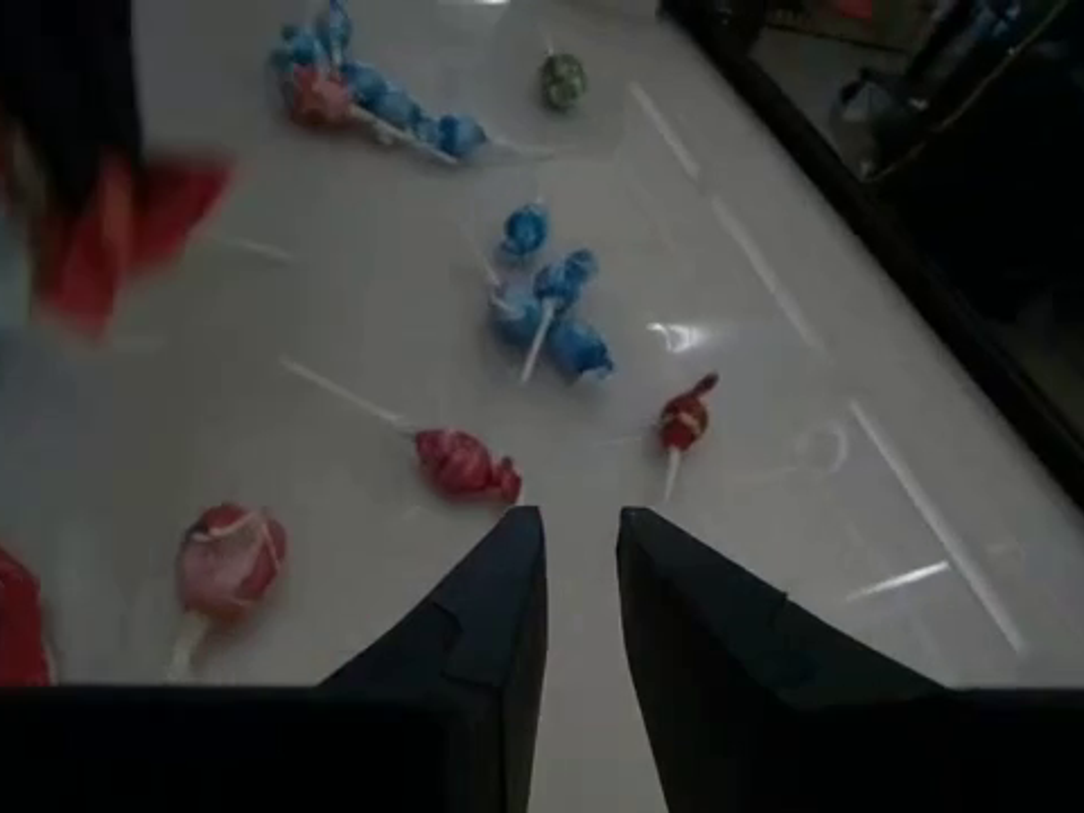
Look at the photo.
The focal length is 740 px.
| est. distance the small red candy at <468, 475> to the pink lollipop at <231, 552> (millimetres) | 80 |
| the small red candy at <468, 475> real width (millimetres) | 20 |
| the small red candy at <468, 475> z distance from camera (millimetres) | 245 |
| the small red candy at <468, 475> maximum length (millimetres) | 32 |
